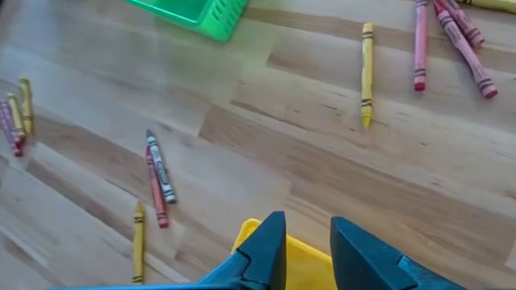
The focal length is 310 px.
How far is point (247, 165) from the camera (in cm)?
30.0
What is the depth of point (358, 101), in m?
0.270
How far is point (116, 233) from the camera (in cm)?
34.7
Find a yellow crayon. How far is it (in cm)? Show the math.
Position in the image: (369, 28)
Edges: (366, 128), (367, 23)
Span in the image = sqrt((367 - 366)^2 + (128 - 23)^2) = 105 px
Actual span ≈ 9.5 cm
Distance = focal length * actual span / span in the image = 310 * 9.5 / 105 = 28.0 cm
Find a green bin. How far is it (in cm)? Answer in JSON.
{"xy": [206, 15], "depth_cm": 27.5}
